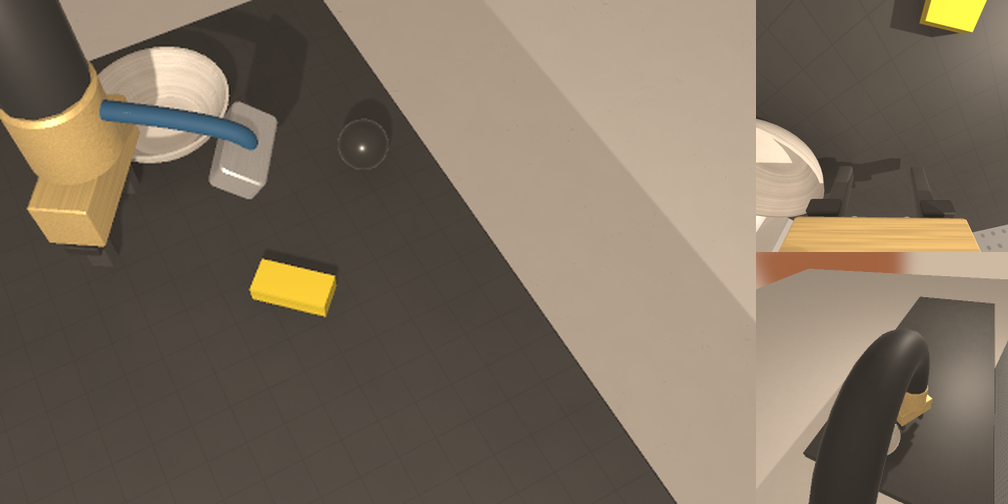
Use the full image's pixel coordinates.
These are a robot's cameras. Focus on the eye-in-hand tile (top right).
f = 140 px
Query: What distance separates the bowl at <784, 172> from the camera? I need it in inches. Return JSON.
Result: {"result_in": 6.5}
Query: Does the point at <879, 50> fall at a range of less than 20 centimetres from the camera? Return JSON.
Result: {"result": true}
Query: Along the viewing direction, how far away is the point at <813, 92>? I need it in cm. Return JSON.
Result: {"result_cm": 11.7}
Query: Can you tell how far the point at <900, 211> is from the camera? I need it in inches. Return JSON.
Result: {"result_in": 8.5}
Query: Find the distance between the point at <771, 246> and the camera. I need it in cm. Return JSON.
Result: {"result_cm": 129.6}
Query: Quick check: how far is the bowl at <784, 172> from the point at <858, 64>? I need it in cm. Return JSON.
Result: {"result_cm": 15.2}
